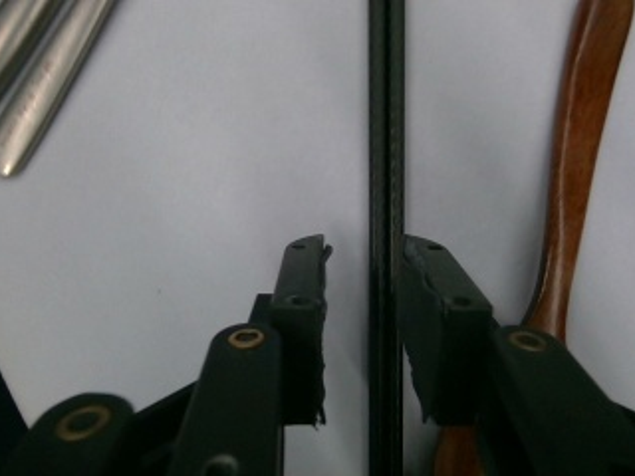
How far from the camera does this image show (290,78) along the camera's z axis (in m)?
0.133

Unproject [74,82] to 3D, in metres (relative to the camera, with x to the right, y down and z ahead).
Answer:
(-0.076, -0.049, 0.134)

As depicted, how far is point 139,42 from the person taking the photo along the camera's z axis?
13.5 cm

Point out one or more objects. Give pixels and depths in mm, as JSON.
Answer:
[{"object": "black chopsticks", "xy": [387, 147], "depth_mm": 129}, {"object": "brown wooden spoon handle", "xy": [584, 147], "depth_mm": 124}]

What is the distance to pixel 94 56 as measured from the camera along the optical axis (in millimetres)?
135

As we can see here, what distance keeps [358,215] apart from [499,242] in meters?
0.043

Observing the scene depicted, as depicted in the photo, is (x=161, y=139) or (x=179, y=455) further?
(x=161, y=139)

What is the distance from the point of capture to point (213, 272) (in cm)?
12.8

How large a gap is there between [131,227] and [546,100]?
132mm

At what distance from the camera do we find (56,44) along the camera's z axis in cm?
13.0

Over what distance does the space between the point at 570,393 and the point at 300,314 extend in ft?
0.134

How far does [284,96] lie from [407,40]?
0.139ft

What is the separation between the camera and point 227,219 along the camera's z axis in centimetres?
12.9

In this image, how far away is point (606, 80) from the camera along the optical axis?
0.127 meters

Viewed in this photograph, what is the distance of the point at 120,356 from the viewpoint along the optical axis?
0.411ft

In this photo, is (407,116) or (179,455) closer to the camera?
(179,455)

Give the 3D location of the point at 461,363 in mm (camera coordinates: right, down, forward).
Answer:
(24, 21, 73)
